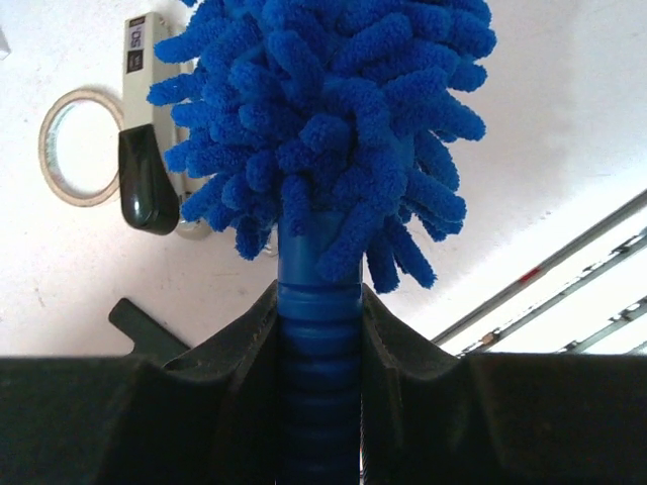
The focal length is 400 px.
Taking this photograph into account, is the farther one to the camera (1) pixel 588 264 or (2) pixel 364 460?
(1) pixel 588 264

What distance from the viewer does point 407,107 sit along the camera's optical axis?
0.097 meters

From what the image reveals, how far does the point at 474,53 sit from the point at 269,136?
0.058 meters

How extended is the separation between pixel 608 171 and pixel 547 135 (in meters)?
0.037

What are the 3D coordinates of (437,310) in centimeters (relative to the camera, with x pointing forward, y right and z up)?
(25.0, 7.1, -4.3)

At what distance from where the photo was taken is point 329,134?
0.093 metres

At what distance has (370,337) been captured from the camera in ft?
0.305

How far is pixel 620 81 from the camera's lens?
0.213 m

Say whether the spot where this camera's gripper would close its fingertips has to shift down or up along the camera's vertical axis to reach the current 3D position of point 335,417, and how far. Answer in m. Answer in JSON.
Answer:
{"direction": "down", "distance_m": 0.029}

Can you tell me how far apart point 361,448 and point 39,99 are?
377 mm

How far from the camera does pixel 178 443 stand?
4.3 centimetres

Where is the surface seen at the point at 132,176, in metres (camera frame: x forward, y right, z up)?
(0.240, -0.116, 0.040)

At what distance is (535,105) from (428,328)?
147mm

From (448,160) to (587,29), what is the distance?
0.176m

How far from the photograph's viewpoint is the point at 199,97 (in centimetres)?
10.8

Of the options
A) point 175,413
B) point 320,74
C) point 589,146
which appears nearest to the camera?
point 175,413

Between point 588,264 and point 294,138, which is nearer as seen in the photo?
point 294,138

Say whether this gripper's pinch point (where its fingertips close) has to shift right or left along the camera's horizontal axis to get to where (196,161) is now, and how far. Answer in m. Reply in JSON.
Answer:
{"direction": "left", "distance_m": 0.031}

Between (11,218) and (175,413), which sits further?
(11,218)

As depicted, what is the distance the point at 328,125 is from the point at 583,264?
0.203 m

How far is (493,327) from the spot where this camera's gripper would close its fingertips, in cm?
14.5

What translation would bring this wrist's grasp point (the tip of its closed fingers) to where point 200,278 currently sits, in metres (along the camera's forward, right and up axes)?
(0.148, -0.090, -0.009)

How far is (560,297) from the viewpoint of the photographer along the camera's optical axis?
231 millimetres

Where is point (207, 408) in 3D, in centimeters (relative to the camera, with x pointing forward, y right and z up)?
(4.9, -1.4, -2.1)

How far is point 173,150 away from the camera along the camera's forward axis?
0.110 m

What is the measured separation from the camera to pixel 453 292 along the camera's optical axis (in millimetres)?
246

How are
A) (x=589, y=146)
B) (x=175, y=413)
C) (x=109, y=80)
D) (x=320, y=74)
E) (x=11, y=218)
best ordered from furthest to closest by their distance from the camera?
(x=11, y=218) → (x=109, y=80) → (x=589, y=146) → (x=320, y=74) → (x=175, y=413)
